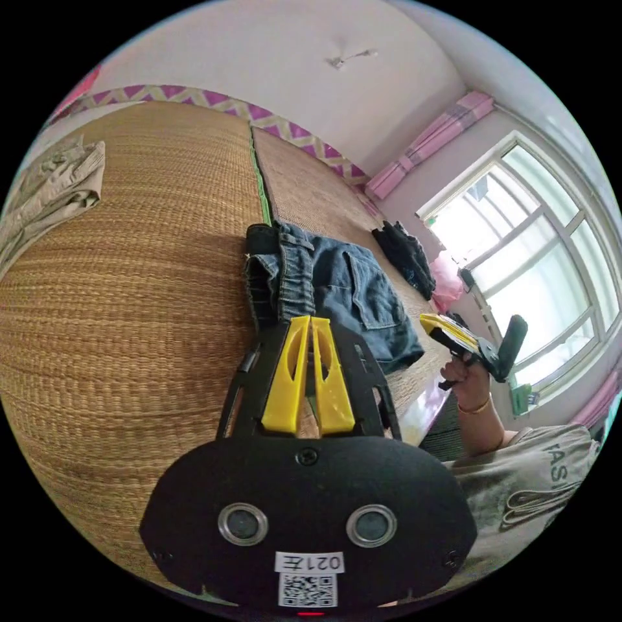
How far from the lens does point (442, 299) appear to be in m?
1.428

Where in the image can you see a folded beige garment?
(58, 181)

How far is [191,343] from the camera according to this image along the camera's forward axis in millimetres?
191

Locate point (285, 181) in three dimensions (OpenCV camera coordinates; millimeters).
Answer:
(-116, -588, 662)

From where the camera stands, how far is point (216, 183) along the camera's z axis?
36.4 centimetres

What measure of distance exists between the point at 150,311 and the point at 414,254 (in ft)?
3.937

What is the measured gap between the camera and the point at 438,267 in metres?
1.402

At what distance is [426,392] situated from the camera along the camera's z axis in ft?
1.724

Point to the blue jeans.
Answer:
[337,291]

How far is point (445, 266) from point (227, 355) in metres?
1.811

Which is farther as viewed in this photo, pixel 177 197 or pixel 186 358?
pixel 177 197

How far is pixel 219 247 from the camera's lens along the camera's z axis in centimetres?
28.4

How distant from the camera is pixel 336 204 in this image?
3.127ft

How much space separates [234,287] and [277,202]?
0.394 m

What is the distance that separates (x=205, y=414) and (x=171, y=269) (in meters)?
0.198

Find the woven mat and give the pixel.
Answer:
(129, 291)

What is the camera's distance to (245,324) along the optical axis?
0.251m

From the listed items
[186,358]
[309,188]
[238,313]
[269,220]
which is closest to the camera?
[186,358]

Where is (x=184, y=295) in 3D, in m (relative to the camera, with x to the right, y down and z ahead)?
(-0.171, -0.029, 0.209)

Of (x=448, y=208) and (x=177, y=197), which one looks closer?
(x=177, y=197)
